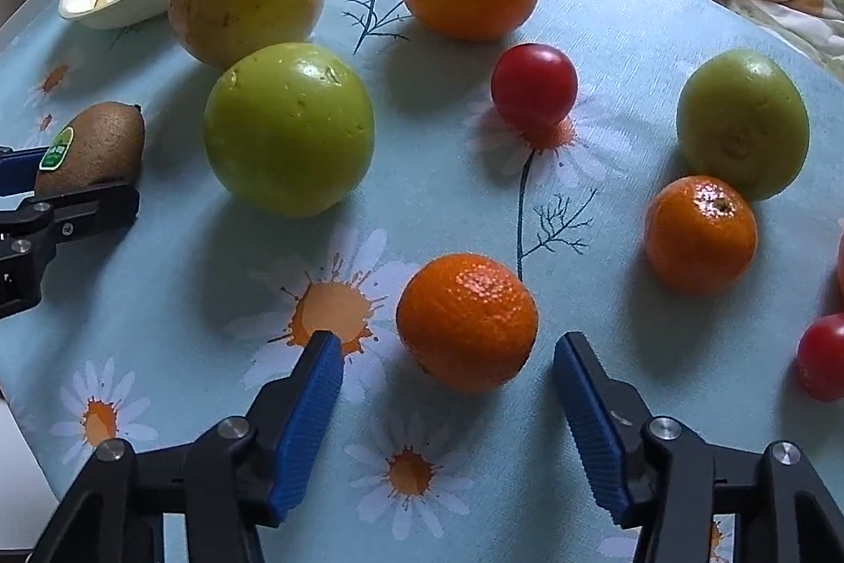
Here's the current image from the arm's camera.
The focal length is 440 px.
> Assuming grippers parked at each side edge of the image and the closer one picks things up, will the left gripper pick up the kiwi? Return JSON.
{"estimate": "yes"}
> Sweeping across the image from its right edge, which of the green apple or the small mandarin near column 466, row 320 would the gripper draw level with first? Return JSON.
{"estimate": "the small mandarin"}
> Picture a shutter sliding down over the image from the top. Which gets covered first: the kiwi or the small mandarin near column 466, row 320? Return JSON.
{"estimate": "the kiwi"}
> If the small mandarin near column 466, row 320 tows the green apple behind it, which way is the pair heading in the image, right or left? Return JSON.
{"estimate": "right"}
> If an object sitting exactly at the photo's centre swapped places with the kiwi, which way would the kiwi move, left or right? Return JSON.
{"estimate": "right"}
